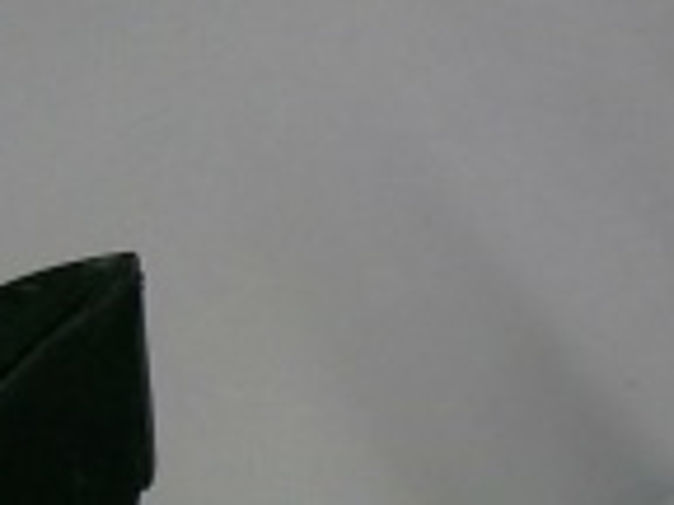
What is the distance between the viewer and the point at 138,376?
9.1 centimetres

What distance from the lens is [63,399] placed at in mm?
80

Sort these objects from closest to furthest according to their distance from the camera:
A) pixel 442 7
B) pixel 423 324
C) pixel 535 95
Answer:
pixel 423 324 → pixel 535 95 → pixel 442 7

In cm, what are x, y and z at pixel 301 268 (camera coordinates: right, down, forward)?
(-0.6, 0.3, 21.6)

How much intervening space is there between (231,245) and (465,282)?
0.172 ft

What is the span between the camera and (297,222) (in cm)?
22.3

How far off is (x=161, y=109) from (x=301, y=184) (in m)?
0.045

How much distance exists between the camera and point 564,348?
0.190 meters

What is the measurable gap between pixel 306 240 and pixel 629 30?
3.52 inches

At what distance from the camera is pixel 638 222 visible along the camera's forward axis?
20.0 cm

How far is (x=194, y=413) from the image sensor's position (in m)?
0.204

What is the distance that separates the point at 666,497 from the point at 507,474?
28 mm

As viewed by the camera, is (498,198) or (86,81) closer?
(498,198)

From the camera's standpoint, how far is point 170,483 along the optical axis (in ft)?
0.648

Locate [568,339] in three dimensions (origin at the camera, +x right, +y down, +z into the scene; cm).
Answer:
(4.4, 1.7, 19.1)

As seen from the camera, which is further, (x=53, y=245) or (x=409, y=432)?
(x=53, y=245)

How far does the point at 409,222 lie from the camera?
0.215m

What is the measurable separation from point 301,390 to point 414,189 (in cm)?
5.0

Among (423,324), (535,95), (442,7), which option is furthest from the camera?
(442,7)

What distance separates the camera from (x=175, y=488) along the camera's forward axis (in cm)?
19.6

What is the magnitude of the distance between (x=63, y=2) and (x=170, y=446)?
138mm

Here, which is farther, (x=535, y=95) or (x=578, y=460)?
(x=535, y=95)

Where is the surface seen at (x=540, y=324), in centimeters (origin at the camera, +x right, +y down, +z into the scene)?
(4.0, 1.4, 19.4)
